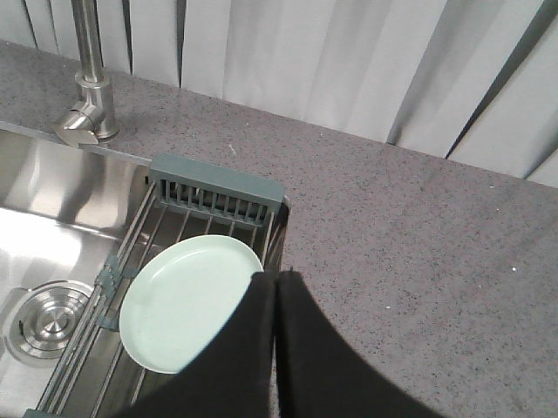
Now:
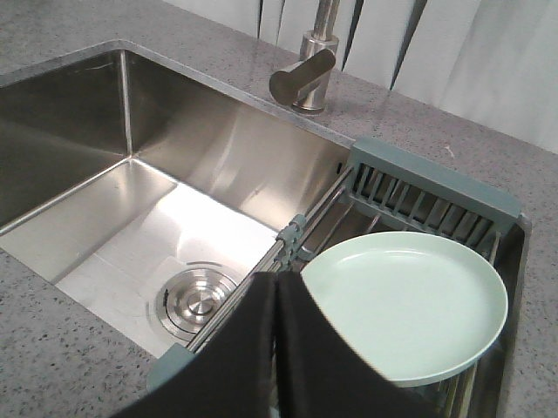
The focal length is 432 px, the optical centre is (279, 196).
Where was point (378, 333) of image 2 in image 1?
[190, 327]
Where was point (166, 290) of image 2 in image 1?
[20, 321]
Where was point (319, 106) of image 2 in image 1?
[113, 131]
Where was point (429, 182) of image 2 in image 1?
[216, 187]
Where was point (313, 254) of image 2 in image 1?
[136, 270]
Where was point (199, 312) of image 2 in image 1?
[57, 330]
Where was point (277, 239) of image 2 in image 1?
[96, 283]
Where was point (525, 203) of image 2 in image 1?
[288, 185]
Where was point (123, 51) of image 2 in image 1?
out of view
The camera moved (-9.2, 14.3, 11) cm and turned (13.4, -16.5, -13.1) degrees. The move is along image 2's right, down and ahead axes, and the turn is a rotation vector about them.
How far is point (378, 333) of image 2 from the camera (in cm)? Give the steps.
Same point in image 1: (190, 327)
Lens distortion: small
With the camera's turn undone = (190, 327) rotated by (-13.4, 16.5, 13.1) degrees = (271, 430)
Parallax in x = 271 − 378 = -107 px
Pixels from centre = 271 − 279 = -8 px
Depth = (focal length × move right − pixels from centre × move ahead) ÷ parallax = (432 × (-9.2) − (-8) × 11) ÷ (-107) = (-3974.4 − (-88)) ÷ (-107) = -3886.4 ÷ (-107) = 36.3 cm
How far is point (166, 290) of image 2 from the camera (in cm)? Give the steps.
Same point in image 1: (20, 321)
Lens distortion: small
With the camera's turn undone = (20, 321) rotated by (-13.4, 16.5, 13.1) degrees = (124, 367)
Parallax in y = 367 − 290 = 77 px
Pixels from centre = 367 − 196 = 171 px
Depth = (focal length × move down − pixels from centre × move ahead) ÷ parallax = (432 × 14.3 − 171 × 11) ÷ 77 = (6177.6 − 1881) ÷ 77 = 4296.6 ÷ 77 = 55.8 cm
